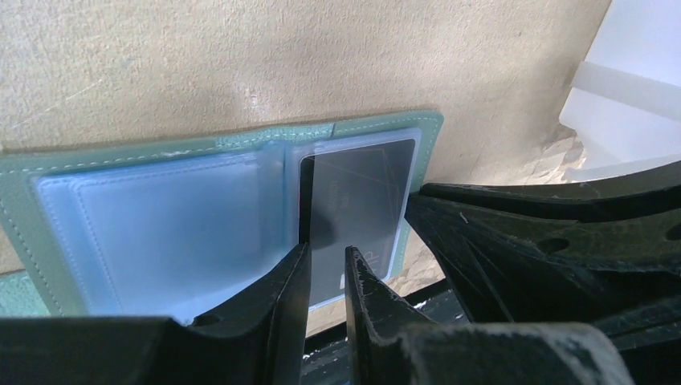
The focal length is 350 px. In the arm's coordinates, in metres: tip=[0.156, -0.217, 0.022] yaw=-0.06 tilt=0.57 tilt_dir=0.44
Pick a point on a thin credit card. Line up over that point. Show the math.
Thin credit card: pixel (353, 180)
Where the gripper would land: (314, 235)
Offset right in the picture ≈ 0.020 m
Offset up in the picture ≈ 0.024 m
Picture right, in the arm's axes = (cos(yaw), sin(yaw)) = (cos(-0.06), sin(-0.06)) = (0.998, -0.060)
Picture up, in the arm's axes = (-sin(yaw), cos(yaw)) = (0.060, 0.998)
Move = offset right × picture right + offset up × picture up = 0.020 × (0.998, -0.060) + 0.024 × (0.060, 0.998) = (0.021, 0.023) m
New position = tip + move = (0.156, -0.217) + (0.021, 0.023) = (0.177, -0.194) m
Distance to move = √(0.021² + 0.023²) = 0.031 m
Already lined up (within 0.02 m)? 0.031 ≥ 0.02, so no
